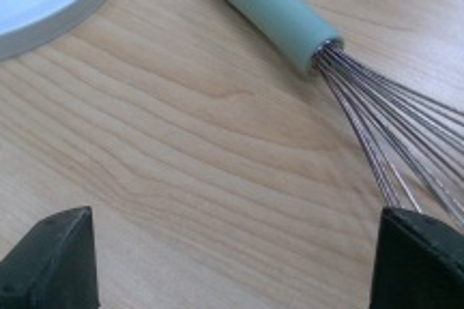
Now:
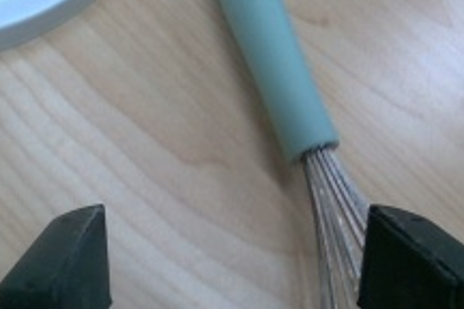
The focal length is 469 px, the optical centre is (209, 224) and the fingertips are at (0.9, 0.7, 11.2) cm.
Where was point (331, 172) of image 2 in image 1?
[350, 65]
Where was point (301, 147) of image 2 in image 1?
[308, 51]
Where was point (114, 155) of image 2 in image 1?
[149, 102]
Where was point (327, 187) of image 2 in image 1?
[350, 83]
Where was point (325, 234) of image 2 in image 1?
[361, 128]
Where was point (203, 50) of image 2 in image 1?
[204, 18]
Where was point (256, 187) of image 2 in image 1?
[282, 104]
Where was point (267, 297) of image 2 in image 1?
[322, 186]
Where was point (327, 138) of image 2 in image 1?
[330, 35]
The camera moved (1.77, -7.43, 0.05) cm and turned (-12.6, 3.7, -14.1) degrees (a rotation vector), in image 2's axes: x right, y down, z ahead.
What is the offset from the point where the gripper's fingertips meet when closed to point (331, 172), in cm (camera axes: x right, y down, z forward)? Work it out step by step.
In image 1: (350, 65)
Lens distortion: small
With the camera's turn undone = (350, 65) rotated by (12.6, -3.7, 14.1) degrees = (380, -15)
Shift in y = -15 - 172 = -187 px
Pixels from centre = -15 - 224 = -239 px
Depth = (focal length × move down - pixels from centre × move ahead) / shift = (469 × (-7.43) - (-239) × 0.05) / (-187) = (-3484.67 - (-11.95)) / (-187) = -3472.72 / (-187) = 18.6 cm
Right of the camera = (x - centre x) × depth / focal length = (331 - 209) × 18.6 / 469 = 4.8 cm
Down from the camera = (y - centre y) × depth / focal length = (172 - 224) × 18.6 / 469 = -2.1 cm
From the fingertips = (right, down, depth) - fingertips = (4.8, -2.1, 18.6) - (0.9, 0.7, 11.2) = (3.9, -2.8, 7.4) cm
Between the fingers? no
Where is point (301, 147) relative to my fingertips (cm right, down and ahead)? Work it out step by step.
In image 1: (308, 51)
Lens distortion: small
With the camera's turn undone = (308, 51) rotated by (12.6, -3.7, 14.1) degrees = (342, -44)
Shift in y = -44 - 147 = -191 px
Pixels from centre = -44 - 224 = -268 px
Depth = (focal length × move down - pixels from centre × move ahead) / shift = (469 × (-7.43) - (-268) × 0.05) / (-191) = (-3484.67 - (-13.4)) / (-191) = -3471.27 / (-191) = 18.2 cm
Right of the camera = (x - centre x) × depth / focal length = (301 - 209) × 18.2 / 469 = 3.6 cm
Down from the camera = (y - centre y) × depth / focal length = (147 - 224) × 18.2 / 469 = -3.0 cm
From the fingertips = (right, down, depth) - fingertips = (3.6, -3.0, 18.2) - (0.9, 0.7, 11.2) = (2.7, -3.7, 7.0) cm
Between the fingers? no
